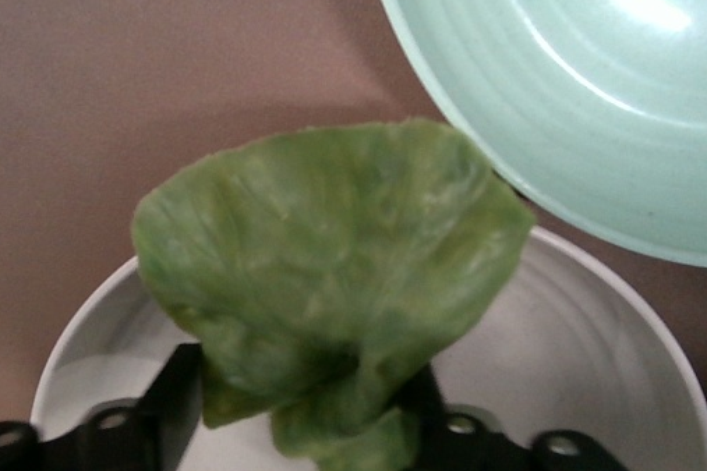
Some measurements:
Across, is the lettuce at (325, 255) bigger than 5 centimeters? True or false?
True.
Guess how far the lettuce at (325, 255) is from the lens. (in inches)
4.8 inches.
